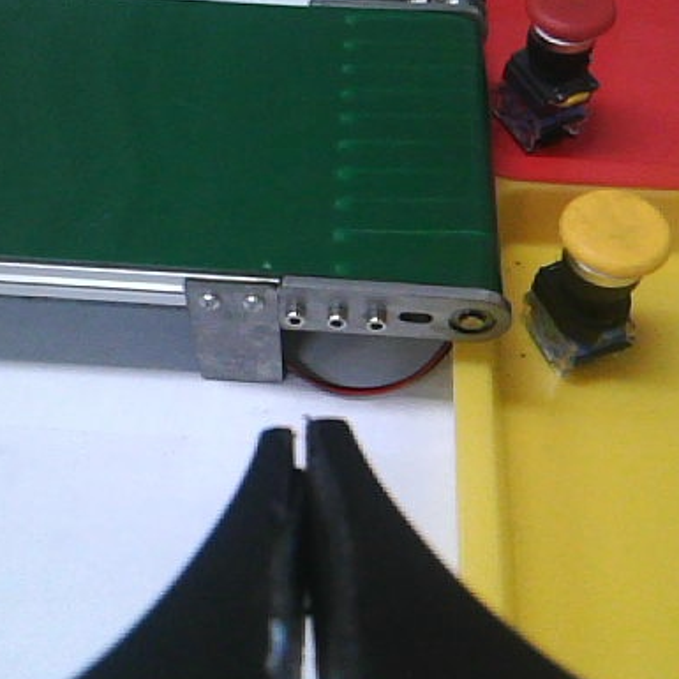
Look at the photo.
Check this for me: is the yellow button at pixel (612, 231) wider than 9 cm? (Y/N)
N.
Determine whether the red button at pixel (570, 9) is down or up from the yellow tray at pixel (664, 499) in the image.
Up.
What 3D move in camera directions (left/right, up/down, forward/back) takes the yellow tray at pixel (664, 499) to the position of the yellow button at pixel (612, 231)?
2.6 cm to the left, then 9.9 cm up, then 2.0 cm back.
